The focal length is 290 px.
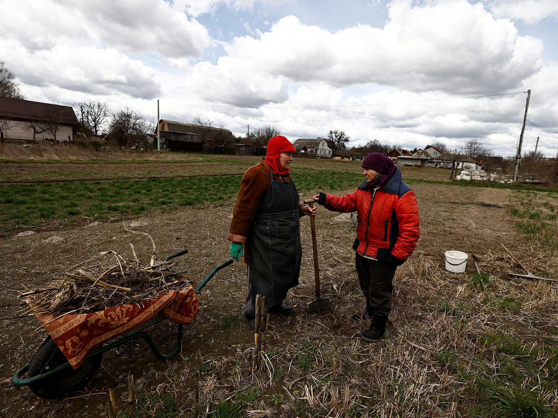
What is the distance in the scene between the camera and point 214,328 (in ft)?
11.7

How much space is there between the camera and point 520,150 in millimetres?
24328

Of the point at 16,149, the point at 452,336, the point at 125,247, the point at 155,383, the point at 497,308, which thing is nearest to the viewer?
the point at 155,383

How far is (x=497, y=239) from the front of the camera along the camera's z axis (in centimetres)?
762

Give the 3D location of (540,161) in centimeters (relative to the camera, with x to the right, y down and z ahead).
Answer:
(2438, -445, 2612)

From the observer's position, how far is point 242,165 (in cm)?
2773

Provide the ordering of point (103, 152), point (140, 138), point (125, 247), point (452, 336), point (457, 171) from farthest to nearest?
point (457, 171), point (140, 138), point (103, 152), point (125, 247), point (452, 336)

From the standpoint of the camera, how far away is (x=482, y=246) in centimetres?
695

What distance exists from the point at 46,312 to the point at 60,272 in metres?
3.23

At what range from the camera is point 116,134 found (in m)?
34.6

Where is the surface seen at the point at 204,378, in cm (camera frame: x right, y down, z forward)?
(-71, 161, 273)

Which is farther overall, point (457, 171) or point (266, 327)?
point (457, 171)

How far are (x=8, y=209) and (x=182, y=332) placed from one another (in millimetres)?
8205

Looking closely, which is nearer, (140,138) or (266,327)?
(266,327)

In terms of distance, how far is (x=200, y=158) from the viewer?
32779 mm

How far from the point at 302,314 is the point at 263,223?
1.56 m

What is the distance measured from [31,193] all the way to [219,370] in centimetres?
1064

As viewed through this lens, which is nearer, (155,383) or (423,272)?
(155,383)

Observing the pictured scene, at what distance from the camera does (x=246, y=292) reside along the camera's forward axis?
4.43 m

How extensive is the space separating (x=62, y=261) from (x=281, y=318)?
4.23 meters

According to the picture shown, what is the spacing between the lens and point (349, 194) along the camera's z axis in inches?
143

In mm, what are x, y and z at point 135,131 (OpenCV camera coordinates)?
(-18446, -9925, 37285)

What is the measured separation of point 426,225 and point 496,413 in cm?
717
